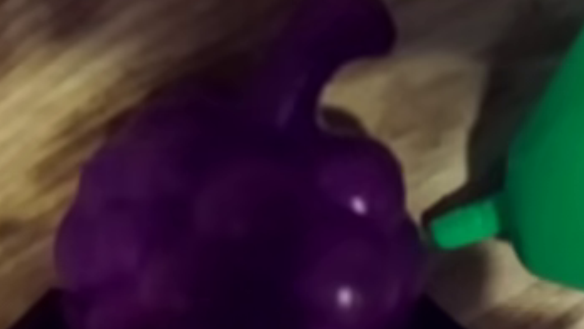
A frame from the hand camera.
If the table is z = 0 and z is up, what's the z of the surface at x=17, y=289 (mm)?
0
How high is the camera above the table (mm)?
129
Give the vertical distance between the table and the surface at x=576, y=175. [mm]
40
